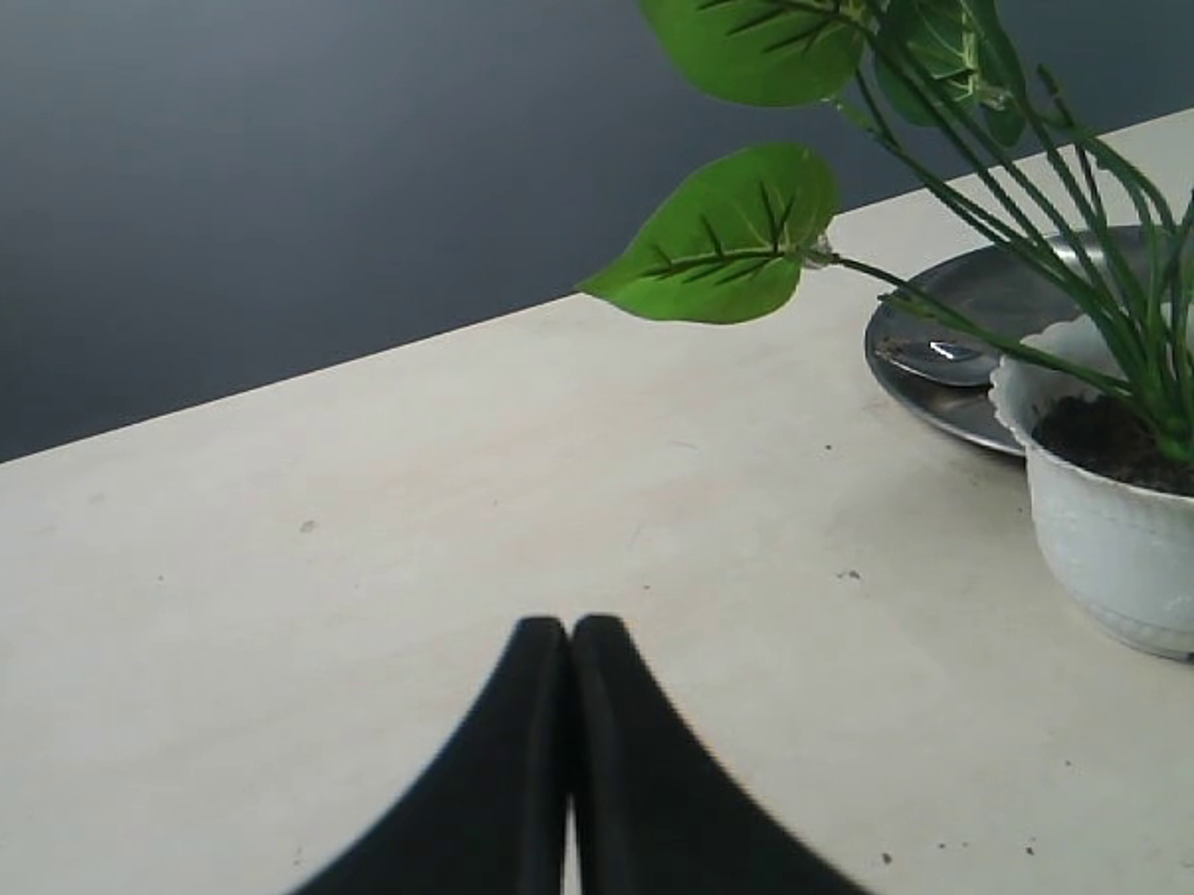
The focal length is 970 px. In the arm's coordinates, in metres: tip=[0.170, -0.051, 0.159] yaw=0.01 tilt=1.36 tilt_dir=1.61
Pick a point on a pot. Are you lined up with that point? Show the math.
Pot: at (1115, 533)
Going straight down, the gripper lands: below the image
Error right in the image ≈ 0.165 m
Error up in the image ≈ 0.175 m
Image right, in the arm's axes = (cos(yaw), sin(yaw)) = (cos(0.01), sin(0.01)) = (1.000, 0.010)
Image up, in the arm's axes = (-sin(yaw), cos(yaw)) = (-0.010, 1.000)
Move = error right · image right + error up · image up = 0.165 · (1.000, 0.010) + 0.175 · (-0.010, 1.000) = (0.163, 0.177) m
Target = tip + move = (0.170, -0.051) + (0.163, 0.177) = (0.333, 0.126) m
Length of the move = √(0.163² + 0.177²) = 0.241 m
Lined up (within 0.02 m)? 0.241 ≥ 0.02, so no
